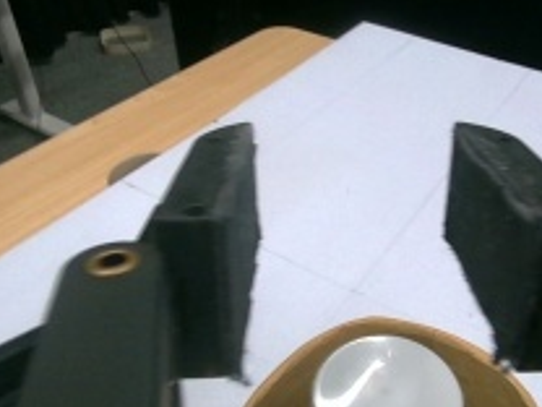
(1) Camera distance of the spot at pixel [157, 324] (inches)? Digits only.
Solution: 2.7
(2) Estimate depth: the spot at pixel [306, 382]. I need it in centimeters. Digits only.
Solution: 13.8
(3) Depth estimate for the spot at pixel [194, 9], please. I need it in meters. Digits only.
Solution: 1.302
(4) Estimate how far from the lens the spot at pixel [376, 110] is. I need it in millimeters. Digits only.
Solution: 383
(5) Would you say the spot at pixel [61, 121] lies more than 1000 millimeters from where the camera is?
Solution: Yes
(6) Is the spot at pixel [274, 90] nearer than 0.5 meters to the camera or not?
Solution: Yes
